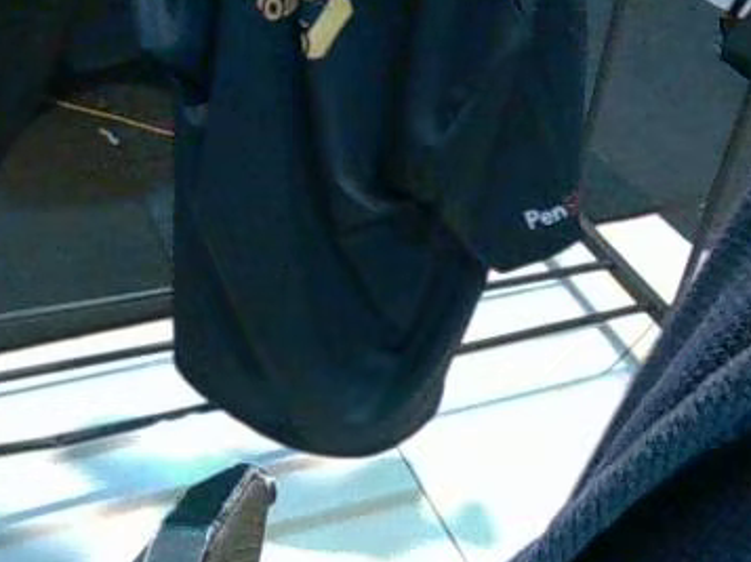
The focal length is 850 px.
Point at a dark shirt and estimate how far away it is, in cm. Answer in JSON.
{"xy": [350, 148], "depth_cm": 66.7}
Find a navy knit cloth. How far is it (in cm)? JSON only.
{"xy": [745, 424], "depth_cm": 7.0}
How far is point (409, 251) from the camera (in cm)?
72.6
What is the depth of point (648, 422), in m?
0.080
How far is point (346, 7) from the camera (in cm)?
61.7
